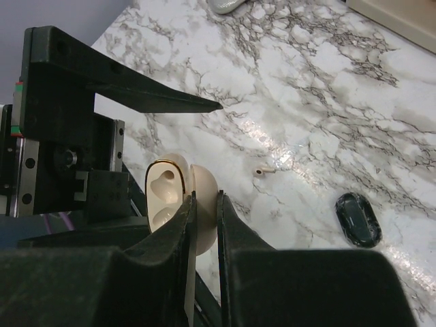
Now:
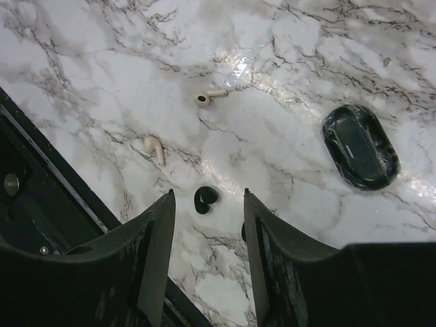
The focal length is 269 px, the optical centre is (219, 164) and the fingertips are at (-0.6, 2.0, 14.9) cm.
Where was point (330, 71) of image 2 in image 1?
[343, 170]
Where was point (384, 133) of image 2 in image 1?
[373, 214]
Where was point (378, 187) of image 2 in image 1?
[368, 246]
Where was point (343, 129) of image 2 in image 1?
[348, 206]
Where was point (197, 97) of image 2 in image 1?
[256, 170]
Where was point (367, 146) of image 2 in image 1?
[362, 220]
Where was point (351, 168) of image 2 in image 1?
[351, 232]
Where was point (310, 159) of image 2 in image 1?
[325, 223]
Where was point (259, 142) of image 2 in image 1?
[292, 206]
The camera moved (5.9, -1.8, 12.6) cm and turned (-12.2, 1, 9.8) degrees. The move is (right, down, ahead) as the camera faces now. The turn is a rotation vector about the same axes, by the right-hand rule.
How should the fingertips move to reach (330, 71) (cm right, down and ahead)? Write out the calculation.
Same point in image 1: (343, 170)
Lens distortion: small
Corrected for the turn = (343, 170) rotated by (12.2, -1, -9.8) degrees = (335, 91)
Parallax in y = 91 - 71 = 20 px
Pixels from centre = 91 - 164 = -73 px
Depth = (focal length * move down - pixels from centre * move ahead) / parallax = (269 * (-1.8) - (-73) * 12.6) / 20 = (-484.2 - (-919.8)) / 20 = 435.6 / 20 = 21.8 cm
Right of the camera = (x - centre x) * depth / focal length = (330 - 219) * 21.8 / 269 = 9.0 cm
Down from the camera = (y - centre y) * depth / focal length = (71 - 164) * 21.8 / 269 = -7.5 cm
Offset = (right, down, depth) - fingertips = (9.0, -7.5, 21.8) - (-0.6, 2.0, 14.9) = (9.6, -9.5, 6.9) cm
Would closing now pinch that exact spot? no
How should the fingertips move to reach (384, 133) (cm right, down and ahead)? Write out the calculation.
Same point in image 1: (373, 214)
Lens distortion: small, but there's too little parallax to triangulate reliably
Depth: about 18.8 cm
Right of the camera: about 11.7 cm
Down from the camera: about -2.2 cm
Offset = (right, down, depth) - fingertips = (11.7, -2.2, 18.8) - (-0.6, 2.0, 14.9) = (12.3, -4.2, 3.9) cm
Would closing now pinch that exact spot? no
